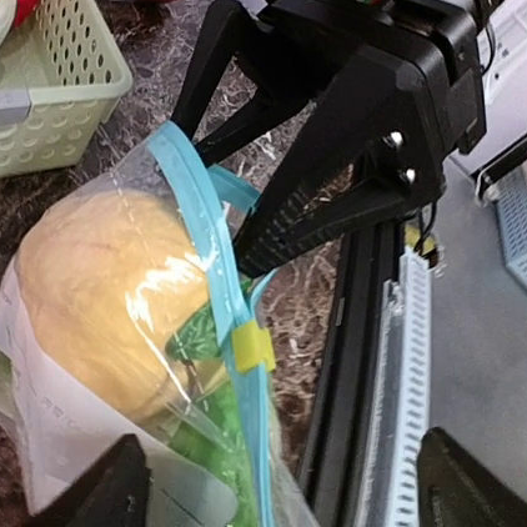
1. How much approach distance remains between the fingertips and the bag near [125, 330] in millimeters? Answer in a sentence.
The remaining forward travel before the fingers are even with the bag near [125, 330] is 20 mm.
2. Give me the side offset to the bag near [125, 330], measured from the fingertips. Give it in millimeters. Answer in a sentence.
Seen from the wrist camera, the bag near [125, 330] is offset from the fingertips by 40 mm to the left.
3. how about the bag near [125, 330], up or down from the gripper's centerline in the gripper cam? Answer in a sentence.
Aiming the end effector at the bag near [125, 330] requires, in the camera image, a move up.
